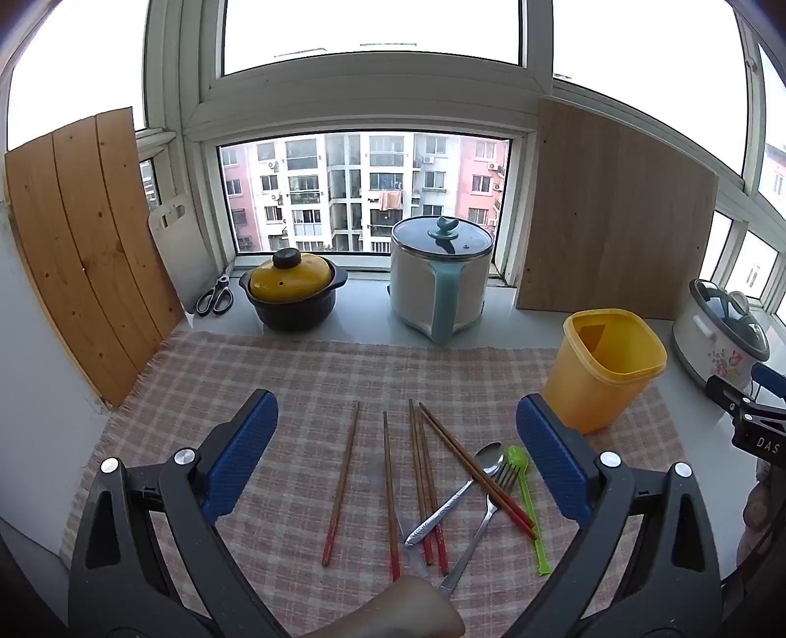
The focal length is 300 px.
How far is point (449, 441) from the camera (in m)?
0.34
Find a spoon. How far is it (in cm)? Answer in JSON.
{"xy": [490, 457], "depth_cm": 31.5}
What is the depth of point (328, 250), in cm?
68.7
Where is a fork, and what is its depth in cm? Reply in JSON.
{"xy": [509, 472], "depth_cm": 30.2}
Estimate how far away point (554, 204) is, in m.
0.47
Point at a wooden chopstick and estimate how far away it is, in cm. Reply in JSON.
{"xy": [517, 515], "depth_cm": 25.4}
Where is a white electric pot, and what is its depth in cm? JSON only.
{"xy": [440, 257], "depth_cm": 41.7}
